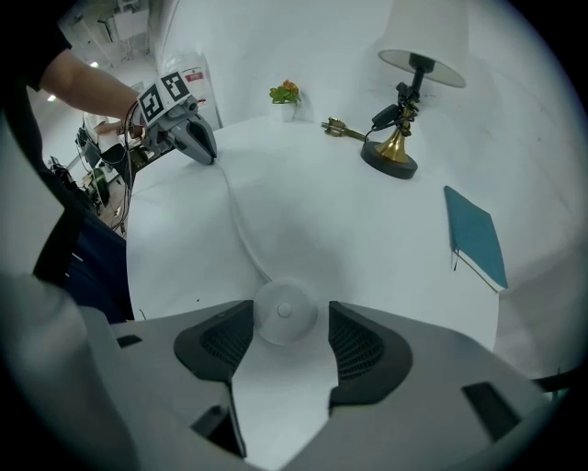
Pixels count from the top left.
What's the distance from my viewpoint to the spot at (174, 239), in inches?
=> 6.1
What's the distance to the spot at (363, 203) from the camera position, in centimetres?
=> 18.7
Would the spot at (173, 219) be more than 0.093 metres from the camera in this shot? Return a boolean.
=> True
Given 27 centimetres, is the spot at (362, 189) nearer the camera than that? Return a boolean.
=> True
